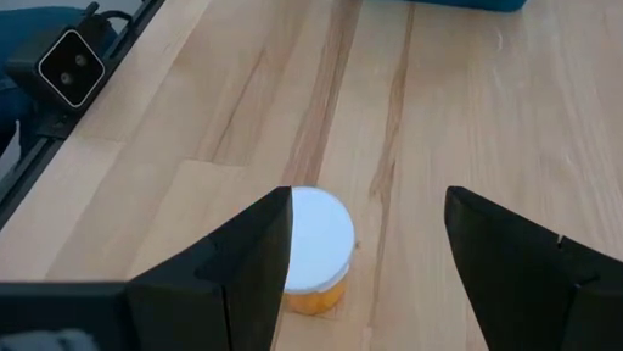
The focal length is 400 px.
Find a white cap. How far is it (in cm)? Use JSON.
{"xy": [324, 234], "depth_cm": 16.4}
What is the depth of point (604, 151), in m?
0.26
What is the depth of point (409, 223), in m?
0.23
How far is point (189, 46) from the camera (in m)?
0.33
